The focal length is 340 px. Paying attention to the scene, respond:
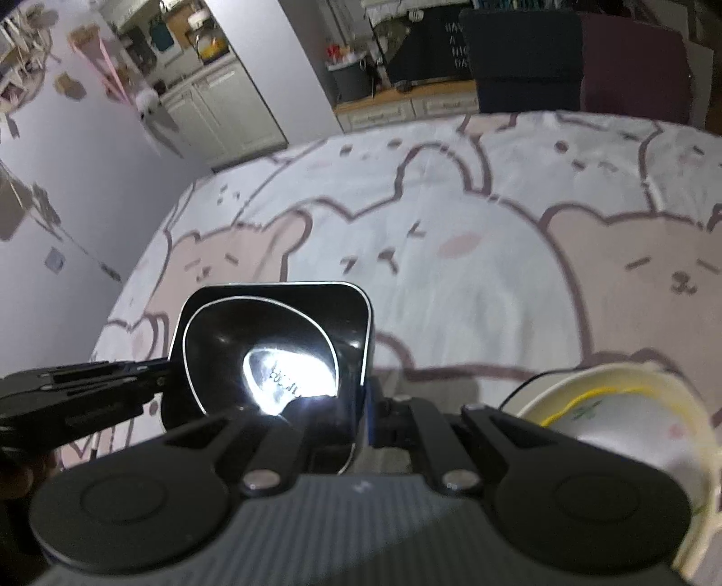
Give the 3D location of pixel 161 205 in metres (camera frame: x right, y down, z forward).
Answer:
(-0.705, -0.369, 0.987)

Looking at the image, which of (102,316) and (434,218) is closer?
(434,218)

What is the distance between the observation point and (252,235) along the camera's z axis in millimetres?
490

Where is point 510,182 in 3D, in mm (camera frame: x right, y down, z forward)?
(186, -161, 372)

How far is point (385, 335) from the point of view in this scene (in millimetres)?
321

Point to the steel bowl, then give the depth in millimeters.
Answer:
(217,352), 193 millimeters

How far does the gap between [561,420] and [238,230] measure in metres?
0.513

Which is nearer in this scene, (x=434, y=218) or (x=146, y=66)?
(x=434, y=218)

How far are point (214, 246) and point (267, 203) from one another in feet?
0.375

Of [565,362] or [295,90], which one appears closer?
[565,362]

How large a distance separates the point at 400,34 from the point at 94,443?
227.8 cm

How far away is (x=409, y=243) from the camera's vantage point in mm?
372

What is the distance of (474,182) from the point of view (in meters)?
0.392

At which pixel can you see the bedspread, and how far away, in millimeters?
(497,271), 316 millimeters

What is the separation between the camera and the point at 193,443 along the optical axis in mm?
69

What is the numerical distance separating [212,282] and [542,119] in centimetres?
58.4

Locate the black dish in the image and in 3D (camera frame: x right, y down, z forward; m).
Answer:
[271, 291], at (-0.052, -0.011, 0.189)

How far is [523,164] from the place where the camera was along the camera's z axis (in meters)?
0.382

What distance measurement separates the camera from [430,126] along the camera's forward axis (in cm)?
49.8

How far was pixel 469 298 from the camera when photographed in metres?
0.310
